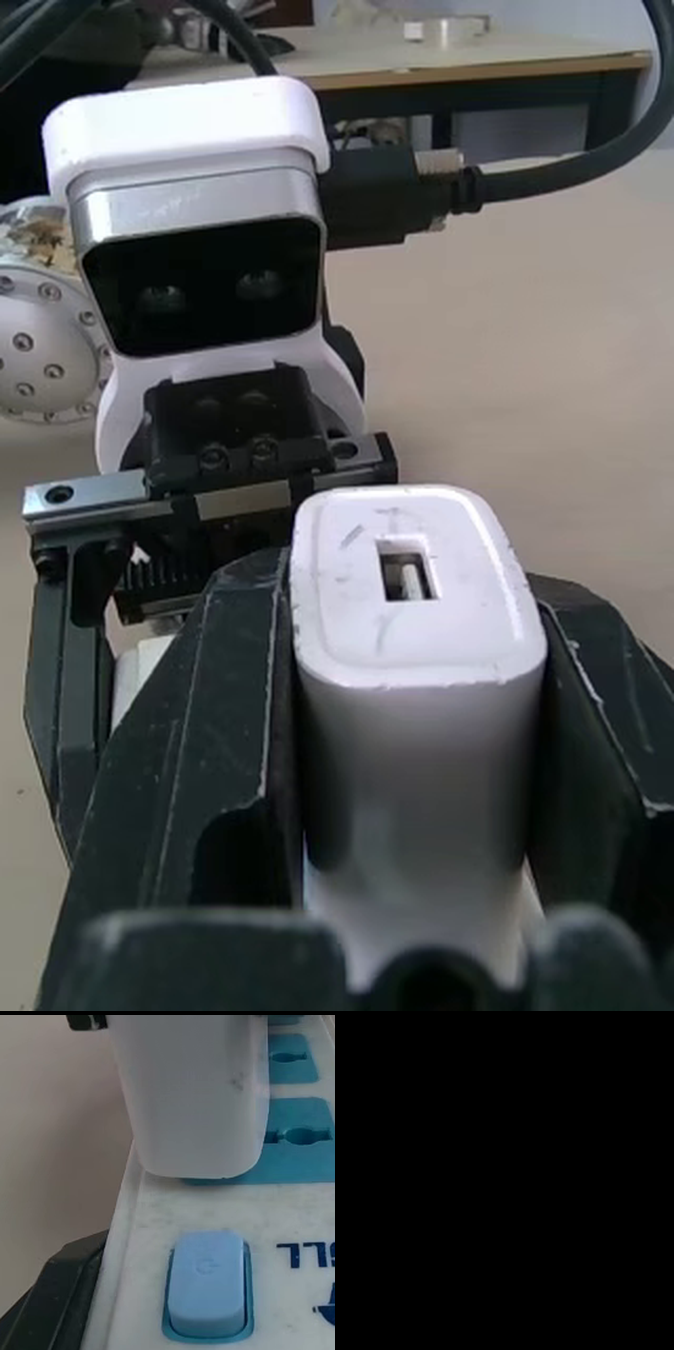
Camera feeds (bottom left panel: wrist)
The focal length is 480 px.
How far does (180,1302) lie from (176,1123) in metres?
0.030

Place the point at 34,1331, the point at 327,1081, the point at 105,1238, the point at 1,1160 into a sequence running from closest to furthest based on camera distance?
the point at 34,1331
the point at 105,1238
the point at 327,1081
the point at 1,1160

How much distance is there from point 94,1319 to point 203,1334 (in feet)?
0.053

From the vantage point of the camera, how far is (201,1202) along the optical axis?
0.085m

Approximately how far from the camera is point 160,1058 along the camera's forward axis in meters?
0.072

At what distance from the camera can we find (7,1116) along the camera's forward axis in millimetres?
176

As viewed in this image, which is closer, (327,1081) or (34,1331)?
(34,1331)

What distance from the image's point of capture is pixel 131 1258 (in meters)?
0.076

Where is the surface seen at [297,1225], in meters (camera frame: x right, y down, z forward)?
(0.021, 0.007, 0.078)

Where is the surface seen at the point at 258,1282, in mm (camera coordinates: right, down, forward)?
(13, 15, 70)

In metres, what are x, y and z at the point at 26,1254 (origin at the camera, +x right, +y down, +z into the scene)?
(-0.035, 0.018, 0.123)

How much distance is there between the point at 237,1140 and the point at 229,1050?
0.052 feet

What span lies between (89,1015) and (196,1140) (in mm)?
25

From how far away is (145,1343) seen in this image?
6.4 cm

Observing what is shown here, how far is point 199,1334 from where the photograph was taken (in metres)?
0.063

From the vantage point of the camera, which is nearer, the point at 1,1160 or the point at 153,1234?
the point at 153,1234

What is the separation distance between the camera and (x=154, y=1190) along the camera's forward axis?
89mm

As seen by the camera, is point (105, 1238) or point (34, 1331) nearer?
point (34, 1331)

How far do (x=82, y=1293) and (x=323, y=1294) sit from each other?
0.119 feet

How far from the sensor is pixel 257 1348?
0.201ft

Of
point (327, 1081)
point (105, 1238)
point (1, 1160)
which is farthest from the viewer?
point (1, 1160)

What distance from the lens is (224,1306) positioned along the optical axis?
2.50 inches

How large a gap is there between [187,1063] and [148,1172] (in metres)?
0.028
